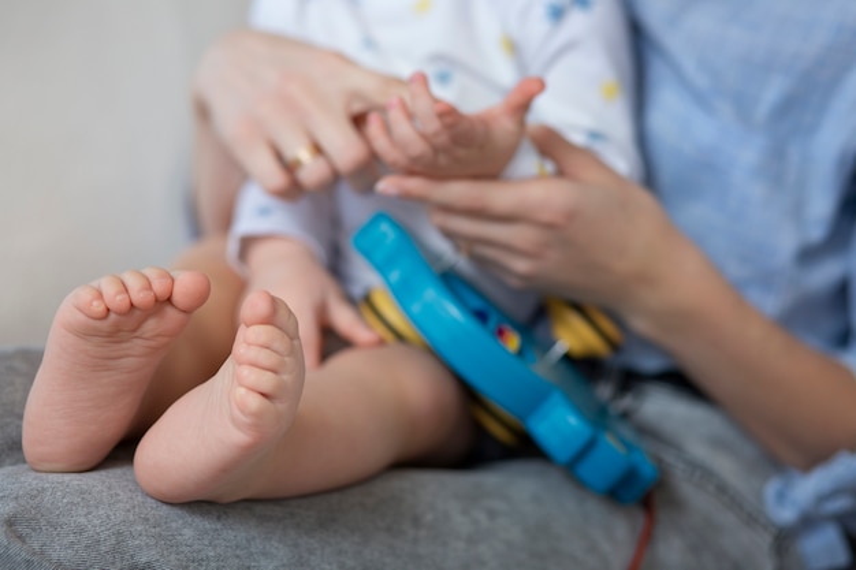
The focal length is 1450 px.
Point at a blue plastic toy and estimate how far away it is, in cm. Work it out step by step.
Pixel: (506, 367)
Edges: (358, 233), (646, 492)
Size in pixels = sqrt((646 - 358)^2 + (492 - 233)^2) = 387 px
Actual size: about 21.0 cm
Distance = focal length * actual size / size in pixels = 1450 * 21.0 / 387 = 78.7 cm
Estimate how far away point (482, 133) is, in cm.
76.2
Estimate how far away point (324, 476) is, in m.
0.693
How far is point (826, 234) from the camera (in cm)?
90.0
